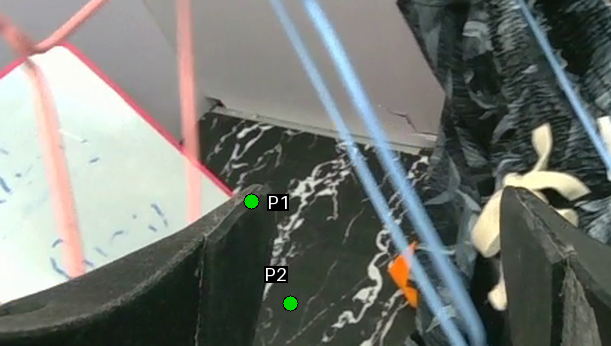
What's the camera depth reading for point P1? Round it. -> Around 13 cm
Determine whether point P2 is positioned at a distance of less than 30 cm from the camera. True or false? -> False
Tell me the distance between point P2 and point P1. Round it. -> Around 57 cm
